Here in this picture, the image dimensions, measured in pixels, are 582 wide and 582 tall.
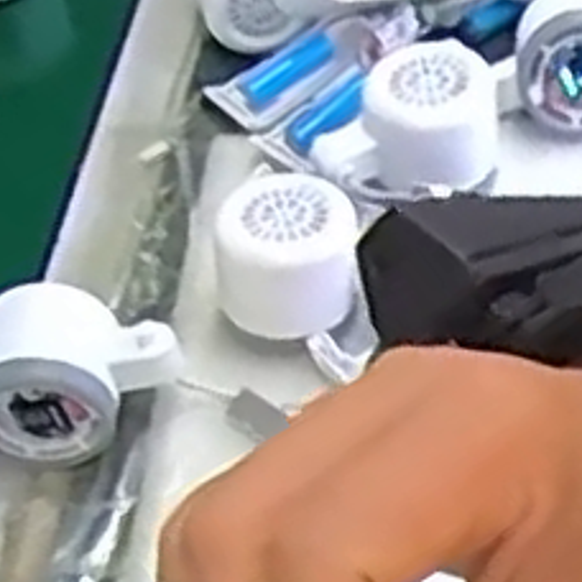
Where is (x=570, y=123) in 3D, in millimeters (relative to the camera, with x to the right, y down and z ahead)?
(129, -76, 699)

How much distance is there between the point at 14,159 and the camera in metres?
0.798

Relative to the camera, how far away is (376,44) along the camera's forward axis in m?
0.732

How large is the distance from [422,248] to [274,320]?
27.9 cm

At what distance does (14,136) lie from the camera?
2.621 feet

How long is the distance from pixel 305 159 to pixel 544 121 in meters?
0.113

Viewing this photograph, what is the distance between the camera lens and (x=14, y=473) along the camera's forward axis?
60.2 cm

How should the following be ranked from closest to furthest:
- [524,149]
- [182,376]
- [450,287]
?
[450,287] < [182,376] < [524,149]

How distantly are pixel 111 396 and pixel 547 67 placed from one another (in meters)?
0.252

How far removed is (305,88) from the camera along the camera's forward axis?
73.4 centimetres

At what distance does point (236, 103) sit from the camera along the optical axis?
2.420 feet

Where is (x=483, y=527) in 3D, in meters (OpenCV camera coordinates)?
(0.031, 0.038, 0.241)

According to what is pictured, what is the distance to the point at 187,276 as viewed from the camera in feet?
2.157

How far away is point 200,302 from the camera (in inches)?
25.59

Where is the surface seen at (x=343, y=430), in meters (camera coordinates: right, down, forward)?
(0.009, 0.024, 0.260)

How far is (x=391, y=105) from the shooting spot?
2.182ft

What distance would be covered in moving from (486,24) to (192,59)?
0.149 metres

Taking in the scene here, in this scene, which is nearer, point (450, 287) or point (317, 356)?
point (450, 287)

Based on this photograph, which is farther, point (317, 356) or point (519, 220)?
point (317, 356)

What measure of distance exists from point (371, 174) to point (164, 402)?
0.140 meters

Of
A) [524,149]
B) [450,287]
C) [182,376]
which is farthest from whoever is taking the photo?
[524,149]
